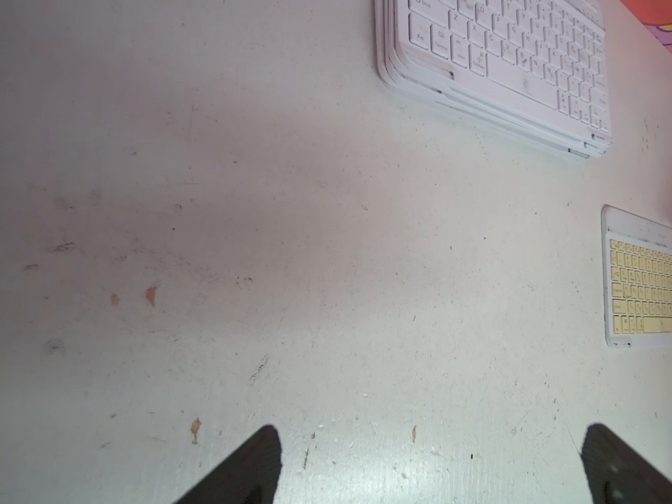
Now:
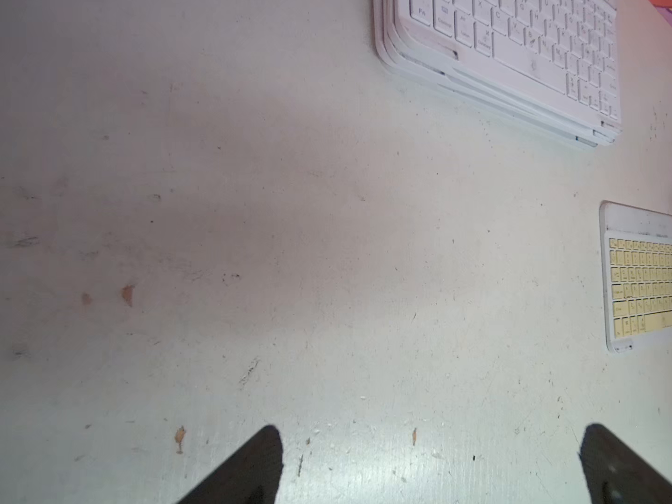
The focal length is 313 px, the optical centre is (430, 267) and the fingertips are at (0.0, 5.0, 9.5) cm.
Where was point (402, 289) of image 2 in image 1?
[402, 293]
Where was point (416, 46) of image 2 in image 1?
[415, 68]
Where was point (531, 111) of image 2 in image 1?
[524, 125]
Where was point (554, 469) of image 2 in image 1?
[551, 470]
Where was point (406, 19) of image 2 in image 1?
[405, 44]
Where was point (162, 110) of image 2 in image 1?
[184, 128]
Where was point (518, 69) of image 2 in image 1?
[511, 87]
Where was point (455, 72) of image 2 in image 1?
[451, 91]
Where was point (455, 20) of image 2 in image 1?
[451, 44]
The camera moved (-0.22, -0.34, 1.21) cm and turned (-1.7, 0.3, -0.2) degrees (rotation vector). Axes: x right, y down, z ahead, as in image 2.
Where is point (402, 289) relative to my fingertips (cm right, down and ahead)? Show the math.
Match in image 1: (402, 293)
Lens distortion: small
Without the rotation = (402, 293) rotated by (1.7, -0.3, 0.2) degrees = (400, 284)
Shift in y = 284 − 289 = -5 px, too small to triangulate
Estimated depth ≈ 20.0 cm
Right of the camera = (x − centre x) × depth ÷ focal length = (402 − 430) × 20.0 ÷ 313 = -1.8 cm
Down from the camera = (y − centre y) × depth ÷ focal length = (289 − 267) × 20.0 ÷ 313 = 1.4 cm
From the fingertips = (right, down, depth) − fingertips = (-1.8, 1.4, 20.0) − (0.0, 5.0, 9.5) = (-1.8, -3.6, 10.5) cm
Between the fingers? no
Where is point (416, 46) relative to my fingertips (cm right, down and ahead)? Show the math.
Match in image 1: (415, 68)
Lens distortion: small
Without the rotation = (415, 68) rotated by (1.7, -0.3, 0.2) degrees = (414, 55)
Shift in y = 55 − 46 = 9 px, too small to triangulate
Estimated depth ≈ 18.9 cm
Right of the camera ≈ -0.8 cm
Down from the camera ≈ -12.5 cm
From the fingertips = (right, down, depth) − fingertips = (-0.8, -12.5, 18.9) − (0.0, 5.0, 9.5) = (-0.8, -17.5, 9.4) cm
Between the fingers? no
